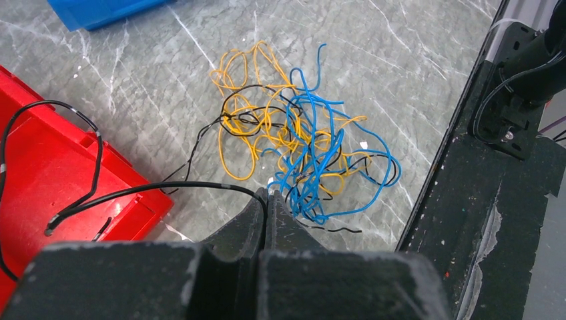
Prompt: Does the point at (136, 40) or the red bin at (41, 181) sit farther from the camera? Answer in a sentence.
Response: Ranking the point at (136, 40) and the red bin at (41, 181) by depth, the farther comes out as the point at (136, 40).

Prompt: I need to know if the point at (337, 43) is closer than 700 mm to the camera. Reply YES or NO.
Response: YES

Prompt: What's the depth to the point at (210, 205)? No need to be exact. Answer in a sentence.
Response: The point at (210, 205) lies at roughly 263 mm from the camera.

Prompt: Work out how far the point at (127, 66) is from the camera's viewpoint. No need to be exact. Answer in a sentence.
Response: In this image, the depth of the point at (127, 66) is roughly 302 mm.

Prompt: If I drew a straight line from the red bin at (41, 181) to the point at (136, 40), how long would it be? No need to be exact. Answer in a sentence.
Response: The red bin at (41, 181) and the point at (136, 40) are 172 mm apart.

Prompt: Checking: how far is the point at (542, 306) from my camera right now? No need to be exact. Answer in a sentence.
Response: Relative to the camera, the point at (542, 306) sits at a depth of 263 mm.

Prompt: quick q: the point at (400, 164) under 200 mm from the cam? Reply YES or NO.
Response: NO

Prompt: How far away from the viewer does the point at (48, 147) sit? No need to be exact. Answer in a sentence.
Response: The distance from the camera to the point at (48, 147) is 262 mm.

